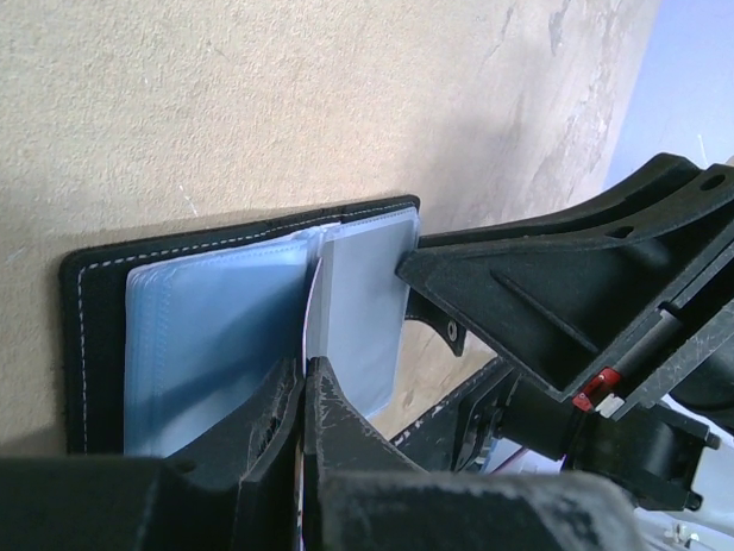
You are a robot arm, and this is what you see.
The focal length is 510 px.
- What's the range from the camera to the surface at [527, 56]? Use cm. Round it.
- 29 cm or so.
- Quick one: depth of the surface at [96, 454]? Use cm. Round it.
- It's roughly 12 cm from the lens.
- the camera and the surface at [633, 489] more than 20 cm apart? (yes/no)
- Yes
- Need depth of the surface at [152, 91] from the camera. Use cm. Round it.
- 11 cm.
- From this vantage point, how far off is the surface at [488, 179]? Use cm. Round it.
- Close to 30 cm.
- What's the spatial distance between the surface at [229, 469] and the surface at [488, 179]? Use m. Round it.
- roughly 0.26 m
